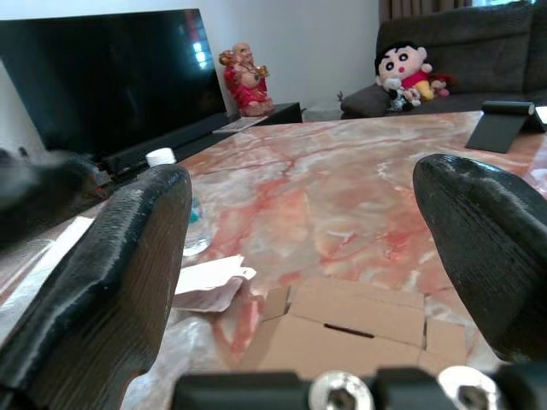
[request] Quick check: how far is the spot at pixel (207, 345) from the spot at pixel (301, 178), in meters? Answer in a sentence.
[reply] distance from the spot at pixel (207, 345) to the spot at pixel (301, 178) is roughly 0.361m
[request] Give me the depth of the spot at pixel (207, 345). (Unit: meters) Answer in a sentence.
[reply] Looking through the camera, the spot at pixel (207, 345) is about 0.294m away.
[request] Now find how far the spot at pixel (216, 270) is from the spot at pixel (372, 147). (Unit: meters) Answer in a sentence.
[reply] The real-world distance between the spot at pixel (372, 147) and the spot at pixel (216, 270) is approximately 0.430m.
